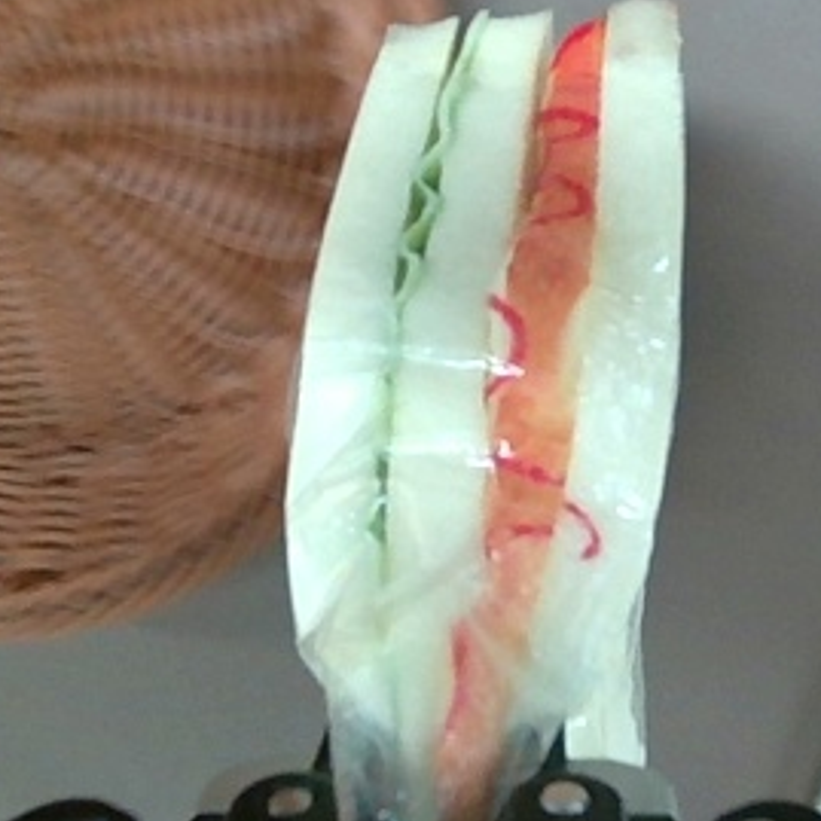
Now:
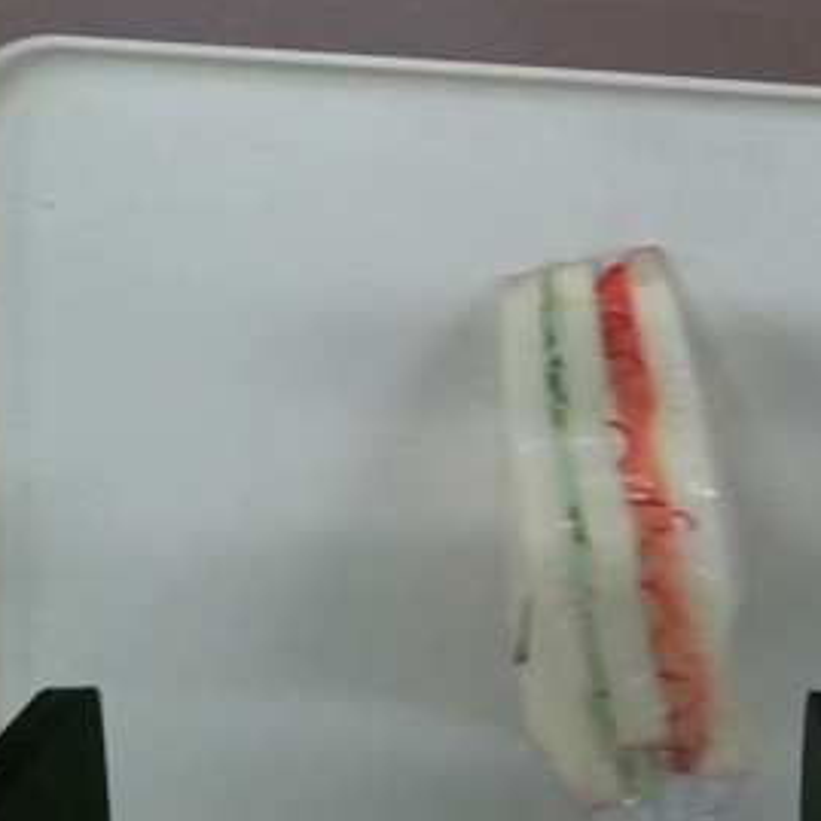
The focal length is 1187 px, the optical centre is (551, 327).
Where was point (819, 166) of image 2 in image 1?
out of view
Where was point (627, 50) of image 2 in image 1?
out of view
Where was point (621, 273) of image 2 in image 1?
out of view
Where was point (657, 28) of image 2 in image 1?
out of view
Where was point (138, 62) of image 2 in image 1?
out of view
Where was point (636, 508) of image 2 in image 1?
out of view
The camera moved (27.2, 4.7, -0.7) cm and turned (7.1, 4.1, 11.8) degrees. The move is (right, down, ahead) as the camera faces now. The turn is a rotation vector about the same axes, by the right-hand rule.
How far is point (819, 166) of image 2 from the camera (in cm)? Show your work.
Same point in image 1: out of view, so can't triangulate
Depth ≈ 34.3 cm
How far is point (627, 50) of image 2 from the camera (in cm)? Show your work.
Same point in image 1: out of view, so can't triangulate
Depth ≈ 33.6 cm
